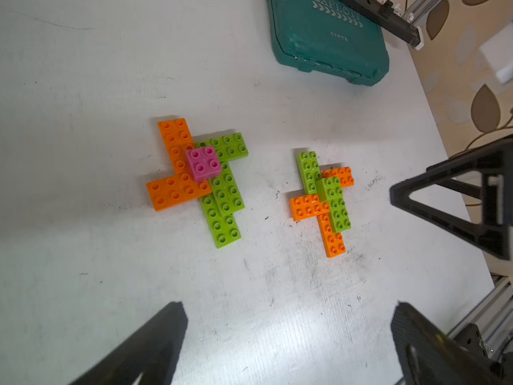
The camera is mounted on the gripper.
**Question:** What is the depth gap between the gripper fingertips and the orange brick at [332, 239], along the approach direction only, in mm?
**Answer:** 204 mm

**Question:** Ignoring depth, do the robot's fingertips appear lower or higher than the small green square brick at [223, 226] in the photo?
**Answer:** Lower

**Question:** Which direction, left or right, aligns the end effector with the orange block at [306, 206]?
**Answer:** Right

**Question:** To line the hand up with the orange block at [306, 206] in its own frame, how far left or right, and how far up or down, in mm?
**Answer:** Right 26 mm, then down 74 mm

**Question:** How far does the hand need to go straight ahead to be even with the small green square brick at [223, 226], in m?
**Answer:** 0.16 m

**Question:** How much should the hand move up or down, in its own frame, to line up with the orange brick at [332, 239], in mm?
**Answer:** Down 125 mm

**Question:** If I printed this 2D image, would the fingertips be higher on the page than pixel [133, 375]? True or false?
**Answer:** True

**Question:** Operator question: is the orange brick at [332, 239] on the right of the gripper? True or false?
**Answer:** True

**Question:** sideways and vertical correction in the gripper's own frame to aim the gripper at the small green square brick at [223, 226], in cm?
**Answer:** Left 8 cm, then down 7 cm

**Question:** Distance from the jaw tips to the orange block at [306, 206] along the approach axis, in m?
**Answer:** 0.21 m

